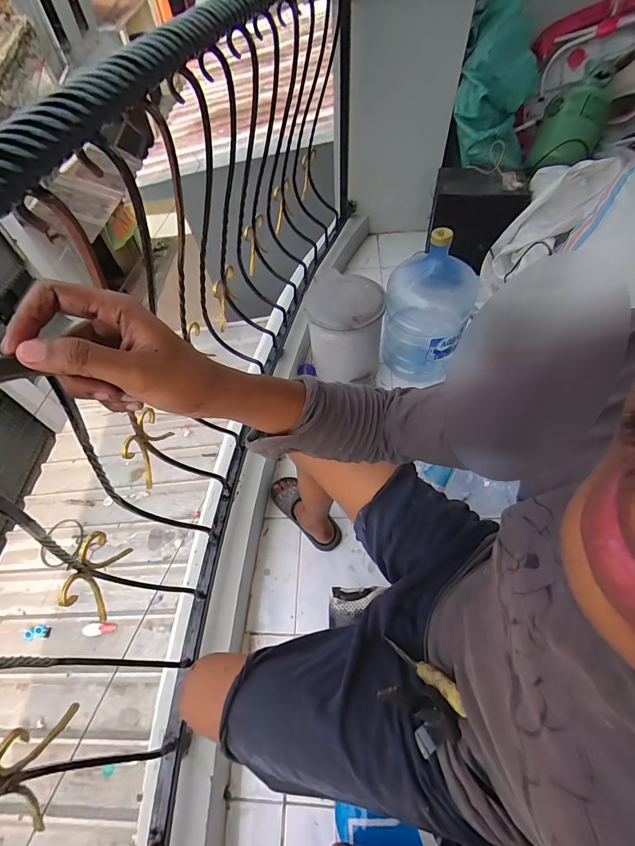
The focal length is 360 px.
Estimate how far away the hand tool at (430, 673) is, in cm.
43.3
